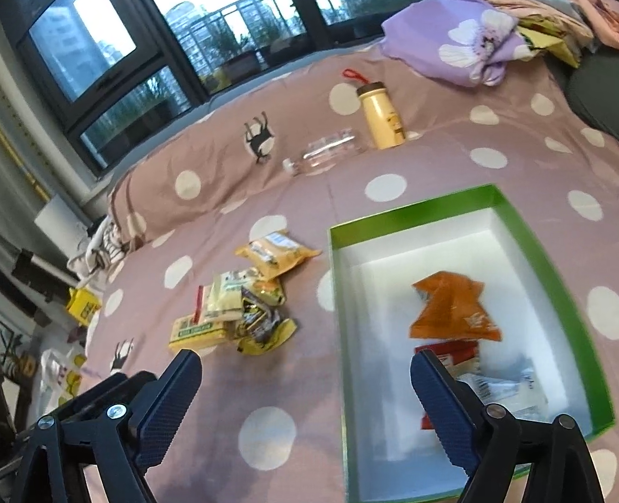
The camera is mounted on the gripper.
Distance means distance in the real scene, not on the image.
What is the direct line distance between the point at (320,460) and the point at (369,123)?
Close to 22.3 in.
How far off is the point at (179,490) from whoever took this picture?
Roughly 8.4 in from the viewpoint.
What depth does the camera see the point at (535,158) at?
The camera is 14.5 in from the point at (535,158).
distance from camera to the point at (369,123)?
20.9 in, roughly.
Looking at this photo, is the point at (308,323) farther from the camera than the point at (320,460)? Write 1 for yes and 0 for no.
1
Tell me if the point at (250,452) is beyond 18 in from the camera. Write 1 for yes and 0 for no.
0
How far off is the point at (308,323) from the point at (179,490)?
10.3 in or so.
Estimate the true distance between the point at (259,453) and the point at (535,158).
~23.7 in
